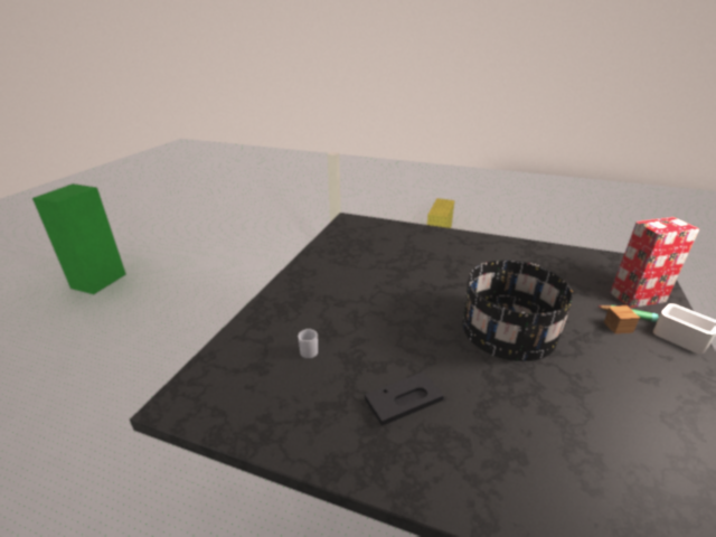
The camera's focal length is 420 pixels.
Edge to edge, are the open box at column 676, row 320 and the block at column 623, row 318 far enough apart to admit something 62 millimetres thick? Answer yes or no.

No

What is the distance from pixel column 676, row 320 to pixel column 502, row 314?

355 millimetres

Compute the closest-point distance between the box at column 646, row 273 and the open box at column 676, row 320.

61 millimetres

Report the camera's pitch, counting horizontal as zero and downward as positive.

31°

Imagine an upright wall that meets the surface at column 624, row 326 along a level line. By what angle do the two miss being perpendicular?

90°

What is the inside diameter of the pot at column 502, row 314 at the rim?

183 millimetres

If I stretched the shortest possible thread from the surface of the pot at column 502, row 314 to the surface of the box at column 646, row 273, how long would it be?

202 millimetres

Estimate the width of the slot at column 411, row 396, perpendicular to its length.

23 millimetres

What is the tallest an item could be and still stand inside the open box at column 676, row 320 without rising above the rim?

44 millimetres

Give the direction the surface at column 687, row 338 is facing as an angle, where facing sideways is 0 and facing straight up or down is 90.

0°

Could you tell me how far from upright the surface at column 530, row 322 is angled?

1°

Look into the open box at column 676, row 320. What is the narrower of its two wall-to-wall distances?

45 millimetres

